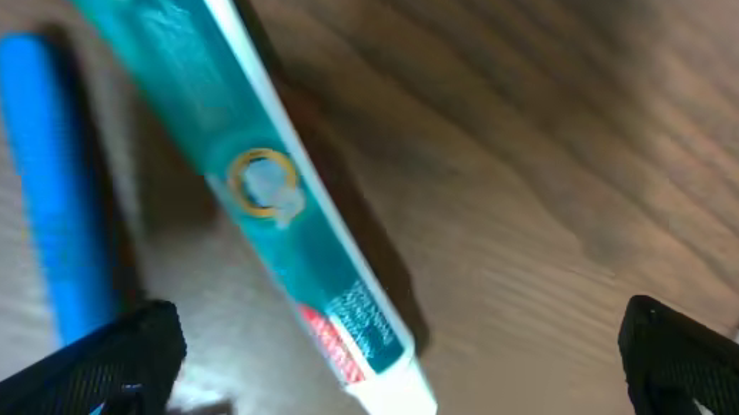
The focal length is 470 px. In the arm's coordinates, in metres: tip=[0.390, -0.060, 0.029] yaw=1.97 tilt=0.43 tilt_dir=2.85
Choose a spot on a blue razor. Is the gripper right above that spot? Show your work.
Blue razor: pixel (52, 186)
Spot straight below the gripper: (364, 287)
Gap right in the image ≈ -0.067 m
Gap up in the image ≈ 0.027 m
Image right, in the arm's axes = (cos(yaw), sin(yaw)) = (cos(1.97), sin(1.97)) = (-0.389, 0.921)
Image up, in the arm's axes = (-sin(yaw), cos(yaw)) = (-0.921, -0.389)
Move = gap right × image right + gap up × image up = -0.067 × (-0.389, 0.921) + 0.027 × (-0.921, -0.389) = (0.001, -0.072) m
Goal = tip + move = (0.390, -0.060) + (0.001, -0.072) = (0.391, -0.132) m
Length of the move = √(0.001² + (-0.072)²) = 0.072 m
Lined up (within 0.02 m)? 0.072 ≥ 0.02, so no
